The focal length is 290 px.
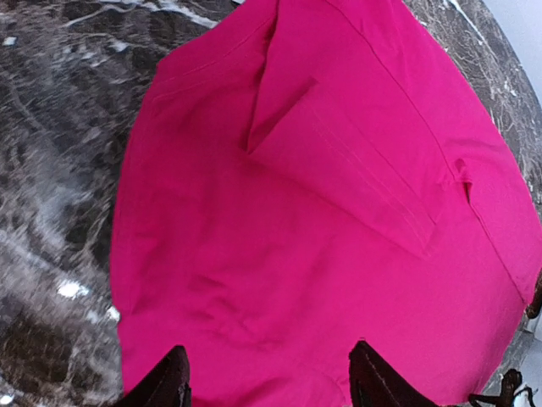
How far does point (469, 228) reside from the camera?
0.25 metres

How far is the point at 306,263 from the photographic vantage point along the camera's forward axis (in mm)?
187

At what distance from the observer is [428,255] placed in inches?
8.85

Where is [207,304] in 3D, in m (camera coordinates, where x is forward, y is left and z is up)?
(0.167, 0.034, -0.060)

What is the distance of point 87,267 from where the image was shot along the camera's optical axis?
14.5 centimetres

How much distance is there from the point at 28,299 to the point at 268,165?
0.565ft

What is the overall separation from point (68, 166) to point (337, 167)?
0.16m

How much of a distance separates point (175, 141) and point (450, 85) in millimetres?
246

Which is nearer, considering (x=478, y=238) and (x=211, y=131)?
(x=211, y=131)

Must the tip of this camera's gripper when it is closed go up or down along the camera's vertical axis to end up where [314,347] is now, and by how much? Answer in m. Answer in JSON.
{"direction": "down", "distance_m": 0.053}

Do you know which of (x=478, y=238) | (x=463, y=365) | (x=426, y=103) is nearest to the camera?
(x=426, y=103)

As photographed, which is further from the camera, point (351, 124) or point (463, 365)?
point (463, 365)

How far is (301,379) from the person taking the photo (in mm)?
198

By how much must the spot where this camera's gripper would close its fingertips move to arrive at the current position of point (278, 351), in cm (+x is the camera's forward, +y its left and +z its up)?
(9.6, -0.8, -5.0)

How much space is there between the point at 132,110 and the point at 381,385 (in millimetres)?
166

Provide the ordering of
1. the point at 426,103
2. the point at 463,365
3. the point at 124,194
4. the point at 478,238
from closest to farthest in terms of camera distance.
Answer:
the point at 124,194 < the point at 426,103 < the point at 478,238 < the point at 463,365

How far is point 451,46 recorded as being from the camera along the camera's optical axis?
228mm

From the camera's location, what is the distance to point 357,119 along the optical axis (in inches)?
7.21

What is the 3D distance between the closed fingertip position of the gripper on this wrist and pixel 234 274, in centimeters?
8.2

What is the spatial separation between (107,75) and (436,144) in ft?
0.82

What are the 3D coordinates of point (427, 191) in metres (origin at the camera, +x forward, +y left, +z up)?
(0.217, -0.137, 0.011)

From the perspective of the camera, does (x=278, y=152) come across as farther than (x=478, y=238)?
No

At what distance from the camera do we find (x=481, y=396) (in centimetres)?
32.0

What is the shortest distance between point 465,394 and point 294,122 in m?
0.51

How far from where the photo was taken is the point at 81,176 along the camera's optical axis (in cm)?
13.9

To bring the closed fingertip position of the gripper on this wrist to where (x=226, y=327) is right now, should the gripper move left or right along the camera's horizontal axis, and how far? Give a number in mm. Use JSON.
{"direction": "left", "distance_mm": 26}

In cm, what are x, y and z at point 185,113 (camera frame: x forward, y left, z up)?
(14.8, 4.2, 4.9)
